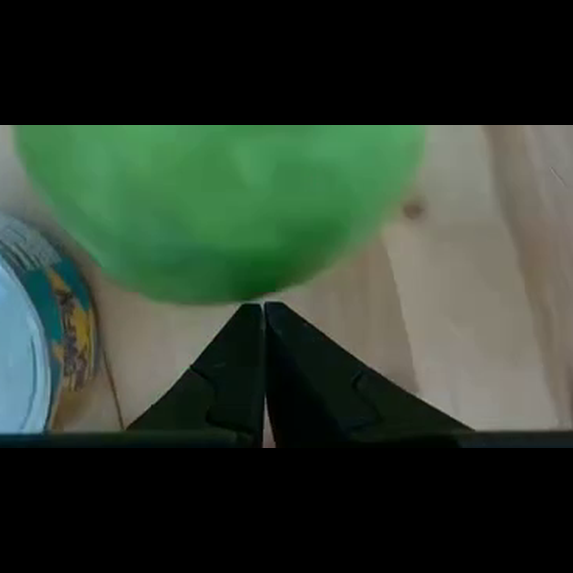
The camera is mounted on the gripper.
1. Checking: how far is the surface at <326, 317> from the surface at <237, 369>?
Around 8.0 cm.
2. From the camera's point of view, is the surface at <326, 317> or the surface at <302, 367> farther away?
The surface at <326, 317>.
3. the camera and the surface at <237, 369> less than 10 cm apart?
Yes.
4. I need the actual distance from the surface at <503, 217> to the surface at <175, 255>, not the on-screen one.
Around 9.8 cm.
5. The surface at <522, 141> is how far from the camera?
Around 14.0 cm.
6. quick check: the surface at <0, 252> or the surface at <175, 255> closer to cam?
The surface at <175, 255>.
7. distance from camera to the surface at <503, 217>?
Around 14.4 cm.
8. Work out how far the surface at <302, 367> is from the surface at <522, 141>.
Around 10.0 cm.
